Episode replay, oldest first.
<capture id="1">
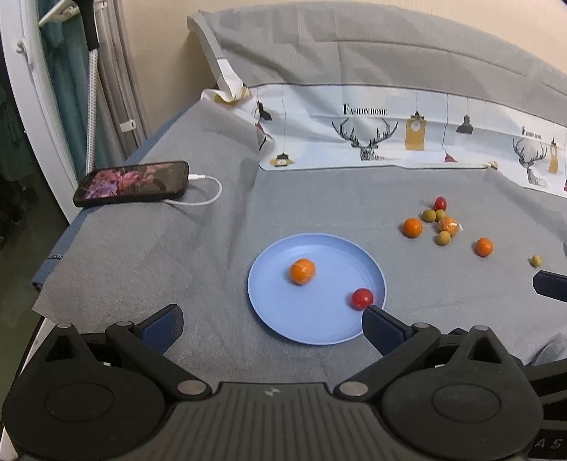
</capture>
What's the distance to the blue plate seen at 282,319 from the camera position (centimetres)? 35.5
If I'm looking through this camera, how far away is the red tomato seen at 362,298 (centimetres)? 36.2
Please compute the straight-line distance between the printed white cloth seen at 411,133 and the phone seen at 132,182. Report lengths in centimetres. 71.6
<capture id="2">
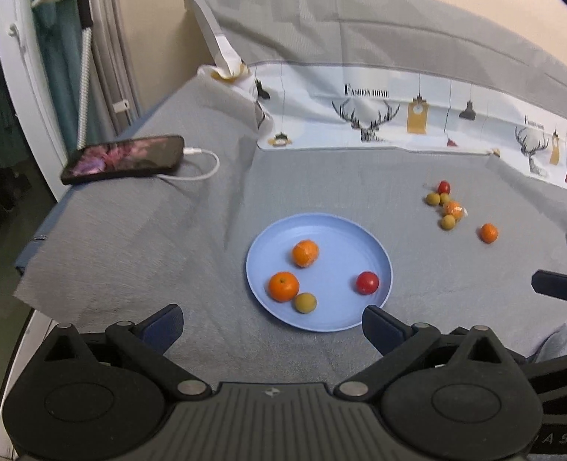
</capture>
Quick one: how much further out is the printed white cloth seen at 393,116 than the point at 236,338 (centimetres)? 39.5
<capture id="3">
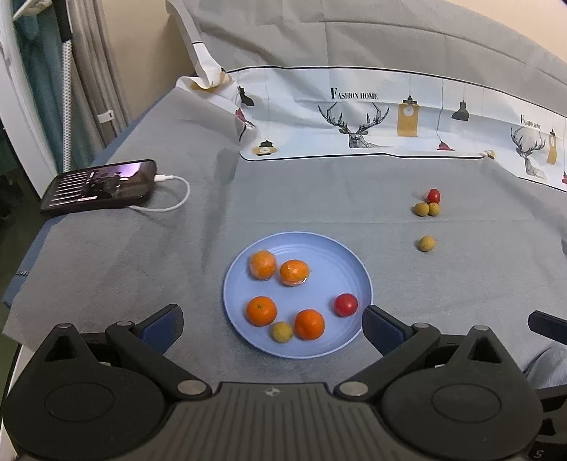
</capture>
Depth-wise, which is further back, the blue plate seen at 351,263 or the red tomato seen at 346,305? blue plate
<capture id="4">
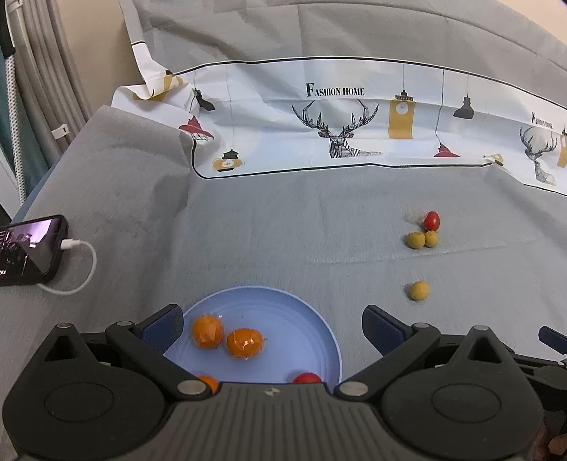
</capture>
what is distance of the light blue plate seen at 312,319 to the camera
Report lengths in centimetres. 30.5
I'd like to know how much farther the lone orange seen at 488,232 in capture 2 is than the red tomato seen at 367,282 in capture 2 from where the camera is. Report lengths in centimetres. 7.1
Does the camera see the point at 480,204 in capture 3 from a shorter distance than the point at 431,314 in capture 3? No.
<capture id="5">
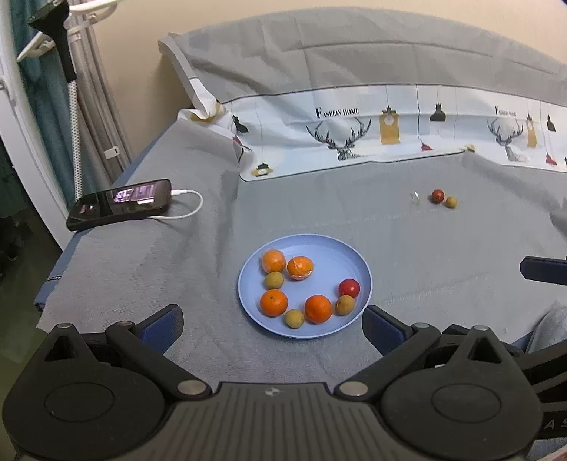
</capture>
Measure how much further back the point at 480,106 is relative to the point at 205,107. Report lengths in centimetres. 9.3
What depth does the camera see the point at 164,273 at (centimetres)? 30.1
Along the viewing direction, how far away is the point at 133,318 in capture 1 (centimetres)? 21.9
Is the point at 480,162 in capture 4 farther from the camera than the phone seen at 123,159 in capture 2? Yes.
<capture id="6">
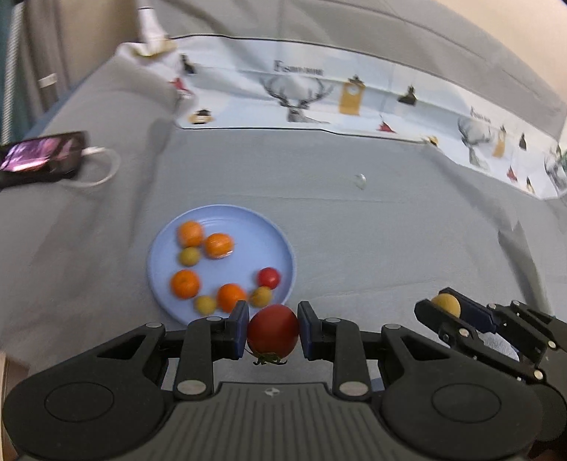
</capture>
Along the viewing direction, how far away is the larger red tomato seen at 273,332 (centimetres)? 12.4
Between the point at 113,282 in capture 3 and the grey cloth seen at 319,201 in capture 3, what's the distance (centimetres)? 38.7
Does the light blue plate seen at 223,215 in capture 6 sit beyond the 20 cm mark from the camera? Yes.
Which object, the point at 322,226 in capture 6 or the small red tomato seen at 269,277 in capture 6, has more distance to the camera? point at 322,226 in capture 6
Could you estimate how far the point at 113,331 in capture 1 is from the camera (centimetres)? 8.0
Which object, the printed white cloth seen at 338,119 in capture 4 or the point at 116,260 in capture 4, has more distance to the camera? printed white cloth seen at 338,119 in capture 4
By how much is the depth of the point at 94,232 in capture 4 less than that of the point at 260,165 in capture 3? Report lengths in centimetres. 34.4
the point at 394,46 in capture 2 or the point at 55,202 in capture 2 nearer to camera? point at 394,46 in capture 2
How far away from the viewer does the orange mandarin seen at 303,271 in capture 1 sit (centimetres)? 38.9
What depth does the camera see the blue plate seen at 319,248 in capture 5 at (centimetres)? 46.3
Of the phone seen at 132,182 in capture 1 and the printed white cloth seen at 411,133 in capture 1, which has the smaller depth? phone
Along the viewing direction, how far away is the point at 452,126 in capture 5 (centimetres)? 70.6
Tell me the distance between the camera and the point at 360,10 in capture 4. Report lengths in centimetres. 40.5
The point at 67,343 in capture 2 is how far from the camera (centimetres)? 6.9
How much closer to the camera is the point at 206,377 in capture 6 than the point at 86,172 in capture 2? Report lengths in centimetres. 19.7
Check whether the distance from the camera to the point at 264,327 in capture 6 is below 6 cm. No.
